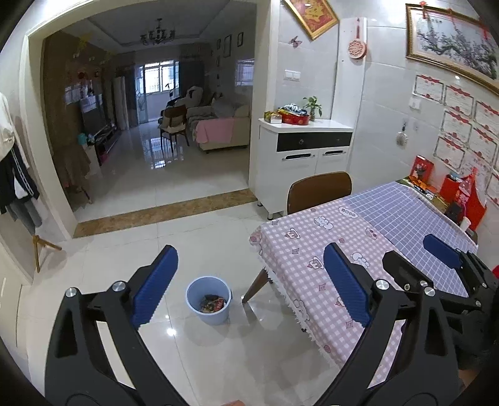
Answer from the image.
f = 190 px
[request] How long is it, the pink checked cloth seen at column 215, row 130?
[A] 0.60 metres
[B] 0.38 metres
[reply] A
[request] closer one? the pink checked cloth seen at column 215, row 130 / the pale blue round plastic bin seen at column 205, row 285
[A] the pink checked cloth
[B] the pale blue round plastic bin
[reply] B
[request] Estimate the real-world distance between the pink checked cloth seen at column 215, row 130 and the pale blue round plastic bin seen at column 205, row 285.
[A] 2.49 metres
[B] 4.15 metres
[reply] A
